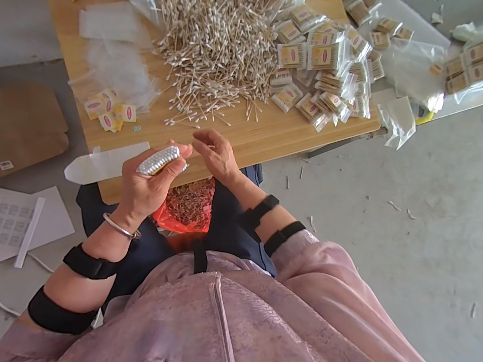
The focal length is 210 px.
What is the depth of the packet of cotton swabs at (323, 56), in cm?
52.6
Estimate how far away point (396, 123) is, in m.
0.667
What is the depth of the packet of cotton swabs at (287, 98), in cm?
56.4
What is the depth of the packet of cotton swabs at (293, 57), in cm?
54.0
